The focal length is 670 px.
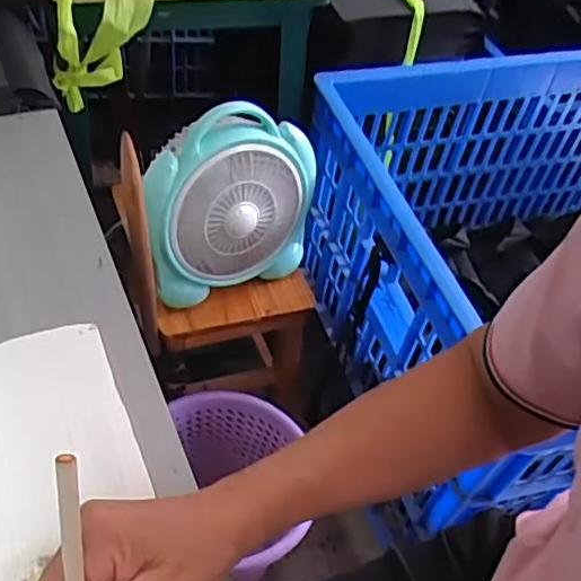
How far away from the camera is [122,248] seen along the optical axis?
0.985 m

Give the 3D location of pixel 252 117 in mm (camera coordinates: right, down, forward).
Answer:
(-50, -195, 817)

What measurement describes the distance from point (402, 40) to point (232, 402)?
0.604 m

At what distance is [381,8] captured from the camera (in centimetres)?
105.7

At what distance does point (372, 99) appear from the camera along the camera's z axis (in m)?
1.060

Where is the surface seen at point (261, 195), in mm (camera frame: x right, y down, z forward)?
(-41, -110, 850)

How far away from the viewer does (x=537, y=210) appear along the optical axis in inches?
53.28

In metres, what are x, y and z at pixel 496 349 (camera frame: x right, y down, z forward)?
(0.119, 0.038, 0.401)

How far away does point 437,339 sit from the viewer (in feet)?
2.724

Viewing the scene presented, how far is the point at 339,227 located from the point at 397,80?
0.740 feet

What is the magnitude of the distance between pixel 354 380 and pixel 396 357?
0.130 metres

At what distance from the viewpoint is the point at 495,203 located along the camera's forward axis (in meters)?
1.310

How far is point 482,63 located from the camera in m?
1.097

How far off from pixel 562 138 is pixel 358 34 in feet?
1.448

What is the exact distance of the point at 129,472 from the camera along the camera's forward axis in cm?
39.4

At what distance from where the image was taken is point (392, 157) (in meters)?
1.174

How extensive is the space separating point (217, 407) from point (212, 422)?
0.027 metres
